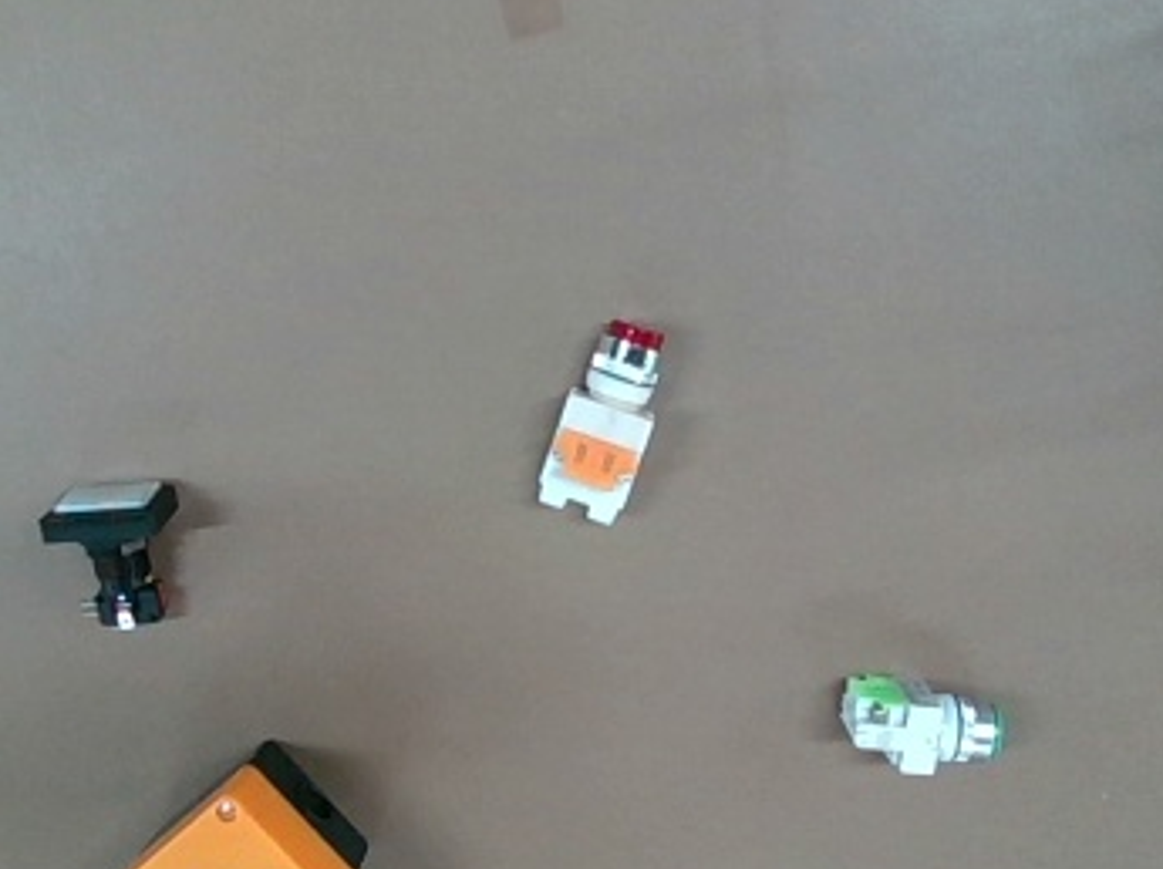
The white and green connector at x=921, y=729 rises 3 cm from the tabletop.
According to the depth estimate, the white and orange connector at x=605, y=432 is 53 cm from the camera.
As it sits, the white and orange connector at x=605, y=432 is 3 cm tall.
